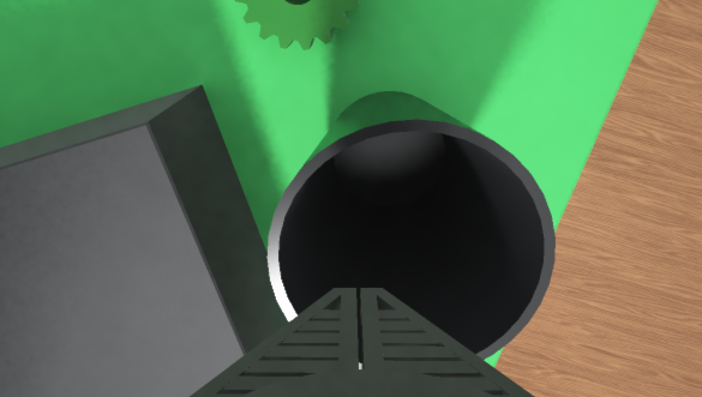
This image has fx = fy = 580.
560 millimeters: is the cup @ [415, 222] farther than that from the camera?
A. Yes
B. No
B.
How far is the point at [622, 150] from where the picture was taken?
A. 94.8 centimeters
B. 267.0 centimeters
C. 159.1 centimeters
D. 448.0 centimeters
A.
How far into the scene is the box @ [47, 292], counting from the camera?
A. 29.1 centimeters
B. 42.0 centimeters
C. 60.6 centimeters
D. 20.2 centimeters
D.
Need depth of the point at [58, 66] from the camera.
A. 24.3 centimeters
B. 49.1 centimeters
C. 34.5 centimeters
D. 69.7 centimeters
A.
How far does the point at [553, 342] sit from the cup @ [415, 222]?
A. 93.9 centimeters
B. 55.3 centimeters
A.
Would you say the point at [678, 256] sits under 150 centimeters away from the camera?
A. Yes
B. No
A.
